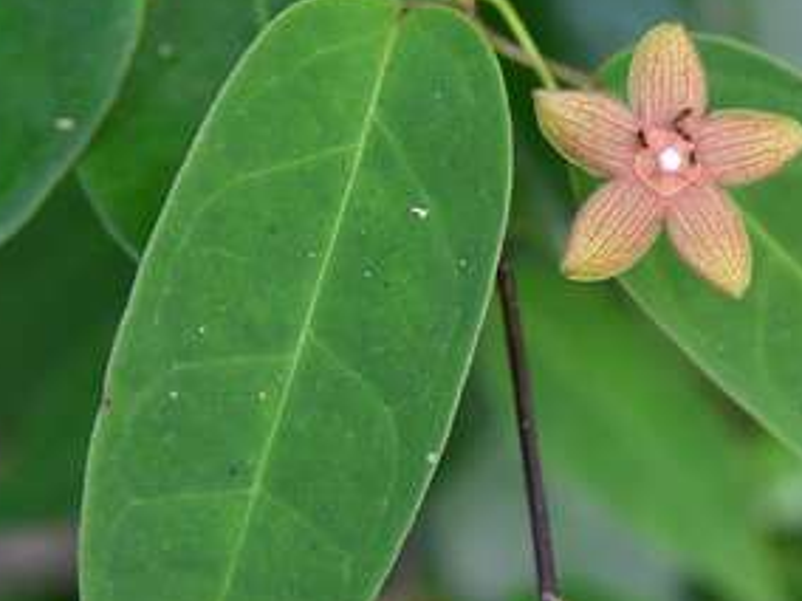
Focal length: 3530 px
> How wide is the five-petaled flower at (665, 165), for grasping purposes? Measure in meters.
0.021m
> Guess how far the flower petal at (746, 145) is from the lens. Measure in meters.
0.286m
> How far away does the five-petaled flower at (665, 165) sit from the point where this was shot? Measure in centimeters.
28.1cm
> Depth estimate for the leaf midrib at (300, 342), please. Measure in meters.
0.274m
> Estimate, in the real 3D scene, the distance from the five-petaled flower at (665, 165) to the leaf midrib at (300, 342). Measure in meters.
0.032m
